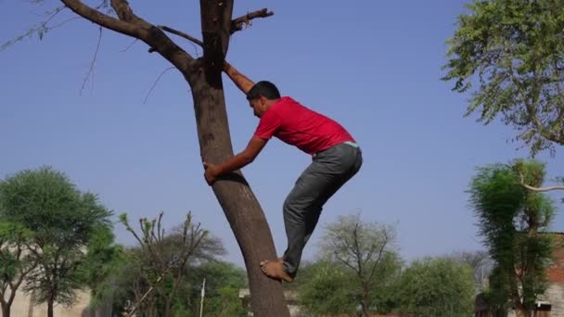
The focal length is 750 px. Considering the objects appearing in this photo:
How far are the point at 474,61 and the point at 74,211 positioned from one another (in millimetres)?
29486

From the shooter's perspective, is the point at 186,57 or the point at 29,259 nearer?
the point at 186,57

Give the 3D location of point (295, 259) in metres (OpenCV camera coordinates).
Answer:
(0.08, 0.59, 4.38)

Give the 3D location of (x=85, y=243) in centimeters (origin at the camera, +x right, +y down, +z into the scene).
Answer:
(-1191, 515, 4559)

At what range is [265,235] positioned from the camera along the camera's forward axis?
4336mm

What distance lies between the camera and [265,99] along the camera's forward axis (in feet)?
15.3

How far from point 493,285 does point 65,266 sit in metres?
24.7

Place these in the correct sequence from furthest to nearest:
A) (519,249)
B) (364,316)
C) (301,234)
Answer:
(364,316) → (519,249) → (301,234)

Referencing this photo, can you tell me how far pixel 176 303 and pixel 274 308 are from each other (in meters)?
54.7

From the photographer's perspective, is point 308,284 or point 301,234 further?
point 308,284

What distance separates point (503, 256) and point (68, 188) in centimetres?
2495

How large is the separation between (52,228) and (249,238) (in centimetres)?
4133

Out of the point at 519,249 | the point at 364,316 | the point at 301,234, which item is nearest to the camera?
the point at 301,234

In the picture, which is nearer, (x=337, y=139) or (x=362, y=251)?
(x=337, y=139)

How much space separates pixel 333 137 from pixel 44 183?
42.1 meters

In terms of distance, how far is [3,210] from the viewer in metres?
44.0

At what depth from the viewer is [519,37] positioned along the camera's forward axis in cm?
2064

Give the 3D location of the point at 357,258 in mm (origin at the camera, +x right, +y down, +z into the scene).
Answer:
(4616, 6089, 45844)

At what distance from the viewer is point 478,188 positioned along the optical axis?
38.6 meters

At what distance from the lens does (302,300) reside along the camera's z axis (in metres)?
46.8

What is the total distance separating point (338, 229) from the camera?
152 feet

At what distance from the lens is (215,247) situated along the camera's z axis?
232 feet

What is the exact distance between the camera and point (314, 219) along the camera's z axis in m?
4.65
